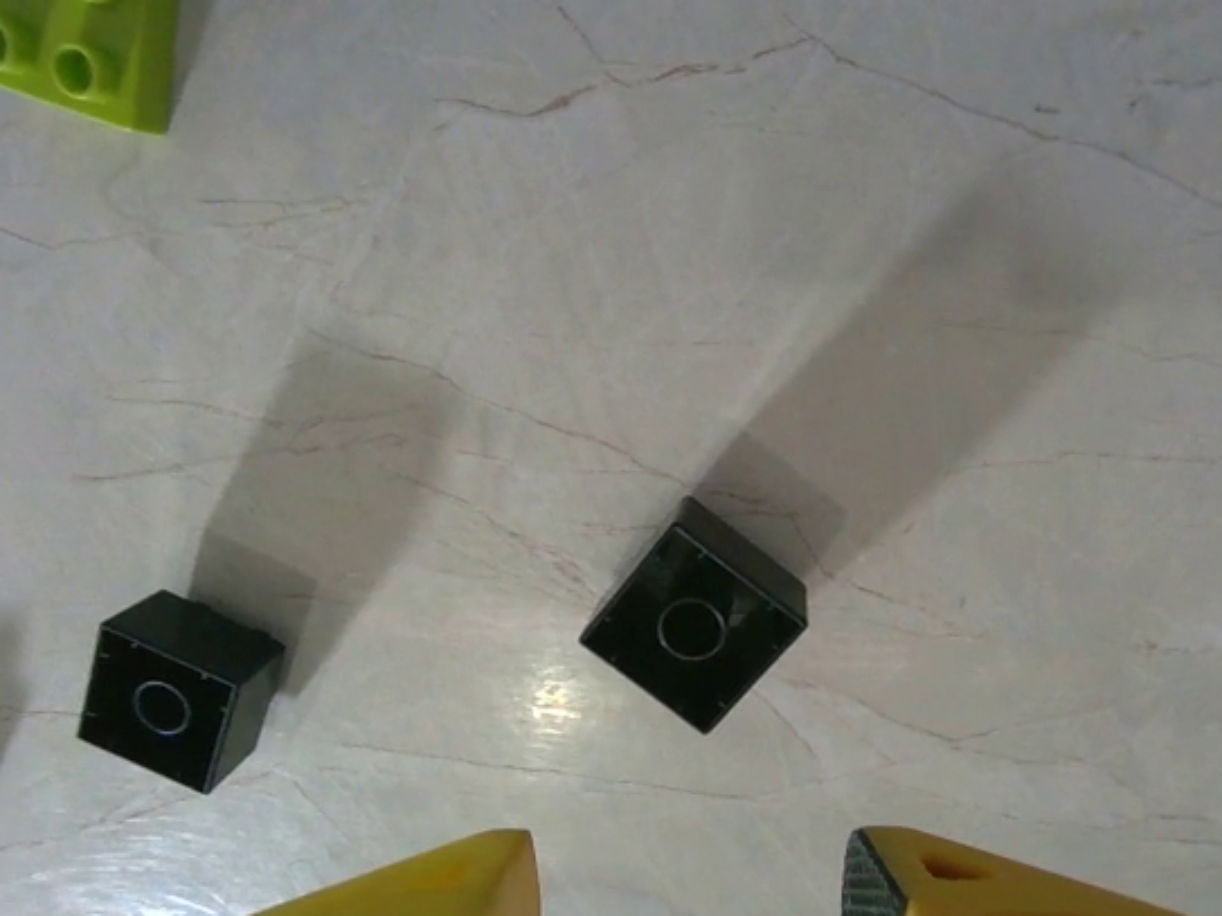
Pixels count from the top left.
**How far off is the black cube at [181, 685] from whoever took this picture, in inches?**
7.3 in

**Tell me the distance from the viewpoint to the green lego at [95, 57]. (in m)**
0.155 m

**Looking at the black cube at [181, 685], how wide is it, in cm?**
3.7 cm

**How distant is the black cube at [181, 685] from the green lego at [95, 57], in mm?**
120 mm

